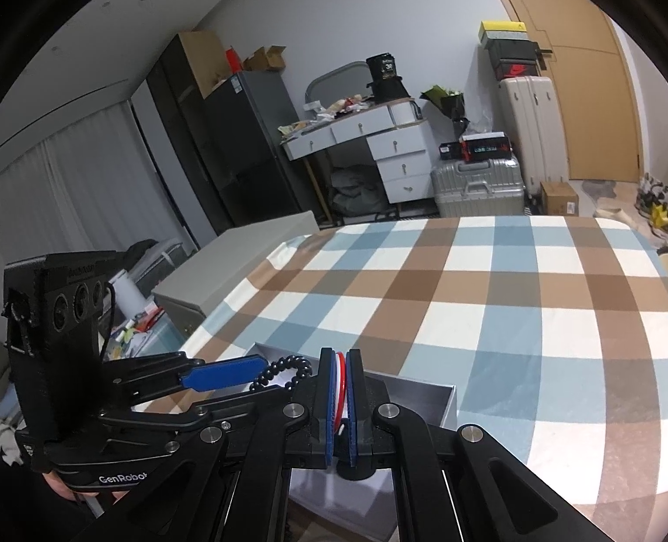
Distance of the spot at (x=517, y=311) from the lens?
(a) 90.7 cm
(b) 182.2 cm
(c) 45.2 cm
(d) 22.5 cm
d
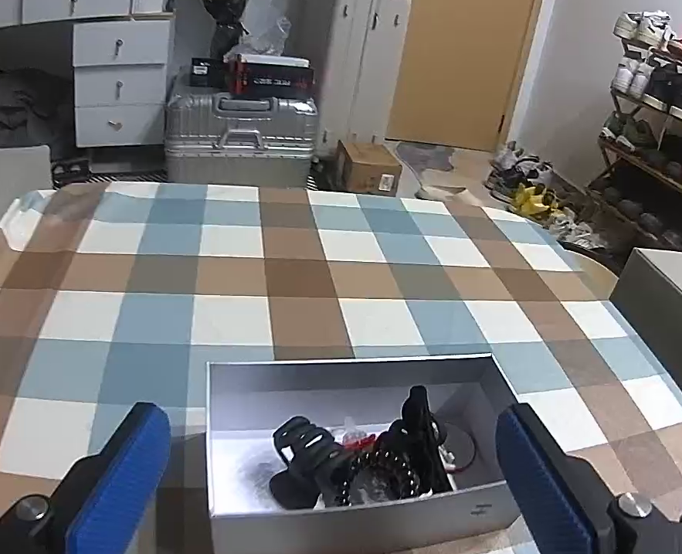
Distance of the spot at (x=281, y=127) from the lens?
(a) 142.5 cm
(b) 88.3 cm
a
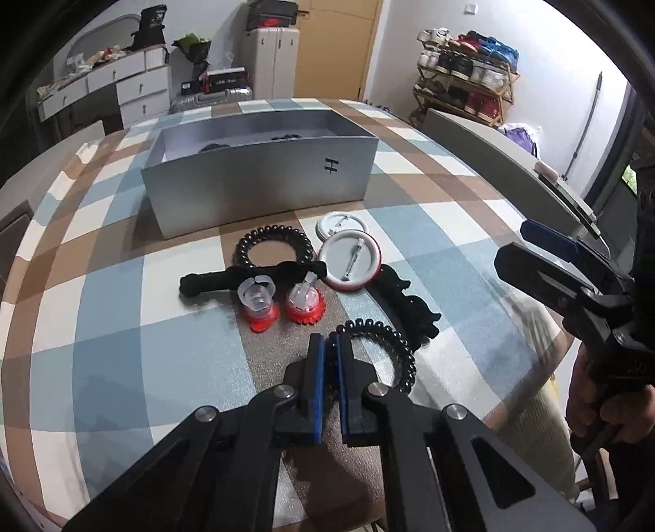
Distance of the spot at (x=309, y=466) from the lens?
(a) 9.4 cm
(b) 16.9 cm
a
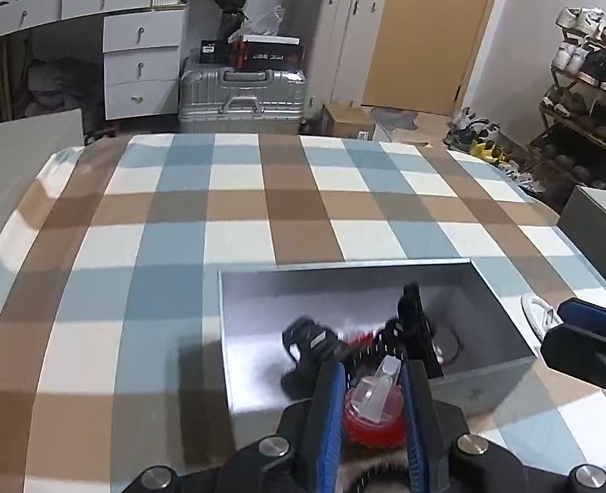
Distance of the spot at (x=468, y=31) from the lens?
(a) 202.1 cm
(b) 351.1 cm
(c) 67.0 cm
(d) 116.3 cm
a
